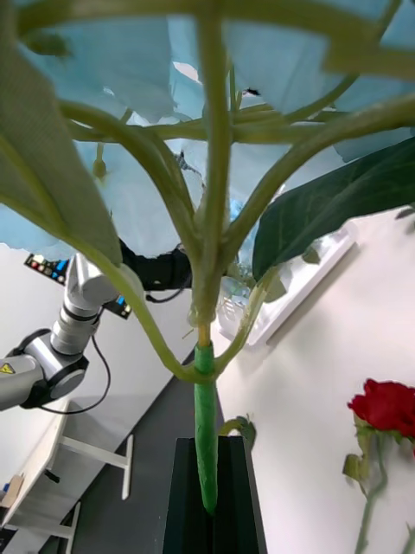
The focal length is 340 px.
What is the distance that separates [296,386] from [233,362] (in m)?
0.263

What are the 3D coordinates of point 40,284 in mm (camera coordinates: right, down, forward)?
(-1164, 44, 2418)

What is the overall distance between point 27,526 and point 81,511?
48.1 cm

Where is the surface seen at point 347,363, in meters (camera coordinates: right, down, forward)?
(0.245, 0.146, 0.576)

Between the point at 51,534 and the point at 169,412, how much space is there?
190.8 cm

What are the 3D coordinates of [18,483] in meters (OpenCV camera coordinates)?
(-1.516, 1.686, 2.760)

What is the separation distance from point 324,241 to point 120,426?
296.9cm

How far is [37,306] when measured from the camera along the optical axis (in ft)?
8.124

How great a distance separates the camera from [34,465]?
272.7 cm

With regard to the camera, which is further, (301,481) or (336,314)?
(336,314)

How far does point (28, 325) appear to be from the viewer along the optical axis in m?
2.513

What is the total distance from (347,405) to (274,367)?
26.1 centimetres

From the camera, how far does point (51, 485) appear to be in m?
3.252

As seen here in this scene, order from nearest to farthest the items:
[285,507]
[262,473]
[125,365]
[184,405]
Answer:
[285,507] < [262,473] < [184,405] < [125,365]

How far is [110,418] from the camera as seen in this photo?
3.083 meters

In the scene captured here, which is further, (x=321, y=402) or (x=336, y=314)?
(x=336, y=314)

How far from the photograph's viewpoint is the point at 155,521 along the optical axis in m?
2.180

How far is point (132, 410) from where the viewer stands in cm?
309.9

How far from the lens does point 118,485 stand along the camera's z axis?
114.77 inches

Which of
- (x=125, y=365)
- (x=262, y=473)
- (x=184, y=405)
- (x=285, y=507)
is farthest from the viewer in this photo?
(x=125, y=365)

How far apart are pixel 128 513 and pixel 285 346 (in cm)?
252.7

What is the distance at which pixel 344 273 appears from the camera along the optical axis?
0.693m

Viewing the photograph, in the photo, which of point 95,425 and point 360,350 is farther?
point 95,425
